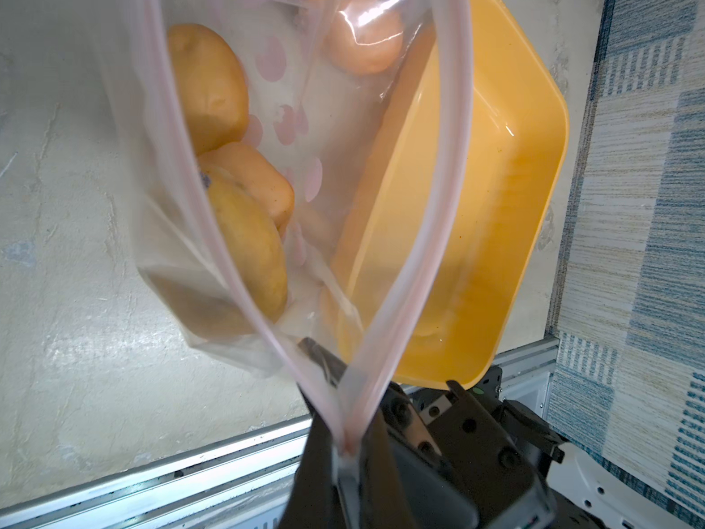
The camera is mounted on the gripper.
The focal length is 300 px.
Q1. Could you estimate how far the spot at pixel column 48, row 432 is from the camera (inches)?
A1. About 8.8 inches.

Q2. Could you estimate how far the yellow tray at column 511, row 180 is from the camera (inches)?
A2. About 16.6 inches.

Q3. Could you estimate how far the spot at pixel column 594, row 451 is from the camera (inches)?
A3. About 23.5 inches.

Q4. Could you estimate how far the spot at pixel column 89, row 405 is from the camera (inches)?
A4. About 9.2 inches.

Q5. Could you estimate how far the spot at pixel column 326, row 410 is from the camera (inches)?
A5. About 3.6 inches.

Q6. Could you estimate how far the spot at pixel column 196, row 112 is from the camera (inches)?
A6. About 7.3 inches.

